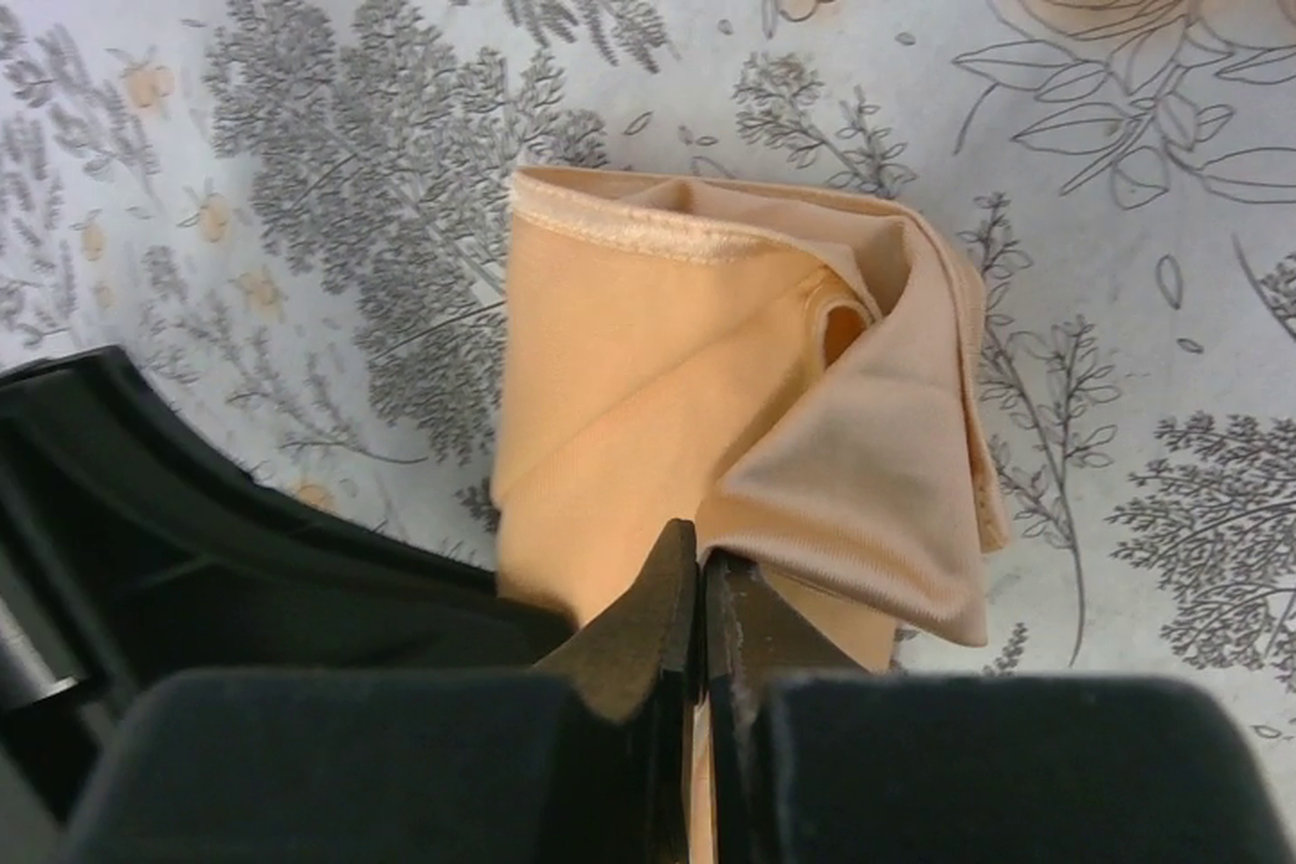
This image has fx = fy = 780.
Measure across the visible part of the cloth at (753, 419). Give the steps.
Real size ≈ 10.2 cm
Edges: (502, 399), (982, 439)
Size in the image = √((982 − 502)² + (439 − 399)²) = 482 px
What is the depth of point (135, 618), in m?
0.13
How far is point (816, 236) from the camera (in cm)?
14.0
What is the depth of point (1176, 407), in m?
0.13
